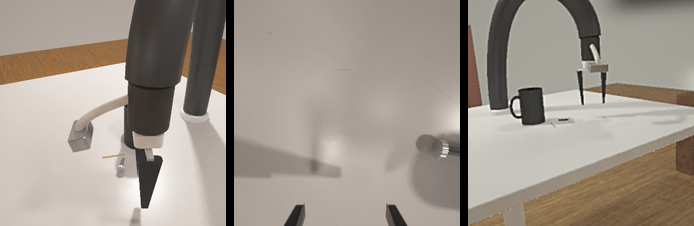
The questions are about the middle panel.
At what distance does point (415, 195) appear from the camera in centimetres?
18.1

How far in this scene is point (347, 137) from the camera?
0.556 ft

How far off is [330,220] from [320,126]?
0.111 m

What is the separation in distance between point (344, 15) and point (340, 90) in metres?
0.062

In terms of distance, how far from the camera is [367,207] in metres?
0.182

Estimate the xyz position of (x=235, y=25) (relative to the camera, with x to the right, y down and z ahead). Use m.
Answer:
(-0.095, -0.074, 0.153)

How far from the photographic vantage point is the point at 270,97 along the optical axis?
16.2 cm

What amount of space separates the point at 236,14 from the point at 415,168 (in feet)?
0.717

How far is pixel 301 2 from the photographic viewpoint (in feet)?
0.496

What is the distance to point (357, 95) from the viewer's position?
0.163 meters

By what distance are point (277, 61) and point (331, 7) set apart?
6.5cm

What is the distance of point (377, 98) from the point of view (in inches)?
6.46

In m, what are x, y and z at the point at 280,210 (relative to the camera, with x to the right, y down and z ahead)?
(-0.075, 0.109, 0.181)

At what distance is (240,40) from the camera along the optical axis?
0.507 ft

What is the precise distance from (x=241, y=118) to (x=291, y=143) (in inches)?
2.13

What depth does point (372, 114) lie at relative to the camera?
166mm

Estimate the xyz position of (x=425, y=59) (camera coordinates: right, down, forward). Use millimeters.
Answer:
(70, -47, 160)
